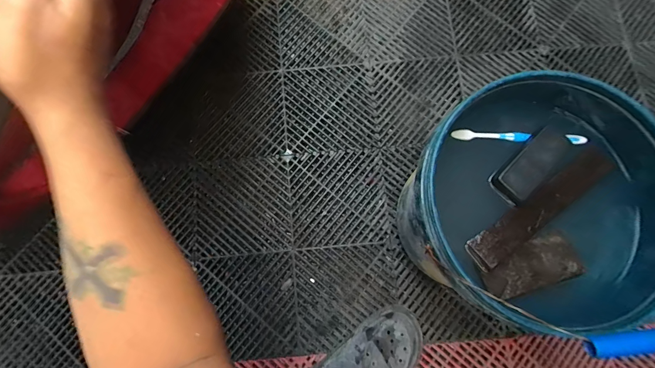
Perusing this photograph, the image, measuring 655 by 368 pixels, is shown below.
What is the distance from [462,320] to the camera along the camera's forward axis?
0.69 meters

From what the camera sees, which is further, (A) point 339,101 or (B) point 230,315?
(A) point 339,101

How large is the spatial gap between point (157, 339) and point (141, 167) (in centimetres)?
56.6

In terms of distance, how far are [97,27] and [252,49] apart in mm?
602

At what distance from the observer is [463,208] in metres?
0.49

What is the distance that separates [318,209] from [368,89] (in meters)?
0.30

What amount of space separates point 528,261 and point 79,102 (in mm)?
519

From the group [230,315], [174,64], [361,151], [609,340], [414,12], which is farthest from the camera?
[414,12]

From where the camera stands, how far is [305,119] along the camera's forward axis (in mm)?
774

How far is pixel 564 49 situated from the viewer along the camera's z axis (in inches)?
32.68

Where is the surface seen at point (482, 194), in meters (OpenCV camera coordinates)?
(0.213, 0.015, 0.479)

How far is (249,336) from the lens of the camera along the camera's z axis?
2.235 feet

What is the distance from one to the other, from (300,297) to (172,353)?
439 millimetres

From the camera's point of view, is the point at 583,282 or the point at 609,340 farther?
the point at 583,282

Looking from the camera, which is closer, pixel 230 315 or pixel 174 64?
pixel 174 64

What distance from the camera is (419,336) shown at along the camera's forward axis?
0.63 meters

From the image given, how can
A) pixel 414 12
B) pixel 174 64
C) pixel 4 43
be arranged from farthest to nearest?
pixel 414 12 > pixel 174 64 > pixel 4 43

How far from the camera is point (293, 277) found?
703 mm

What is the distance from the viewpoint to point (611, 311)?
1.459 ft

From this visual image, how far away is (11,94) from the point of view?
0.22 m

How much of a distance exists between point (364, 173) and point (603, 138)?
405mm

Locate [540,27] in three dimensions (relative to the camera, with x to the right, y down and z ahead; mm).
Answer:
(515, -380, 842)

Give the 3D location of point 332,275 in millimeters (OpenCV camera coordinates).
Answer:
(10, 187, 707)
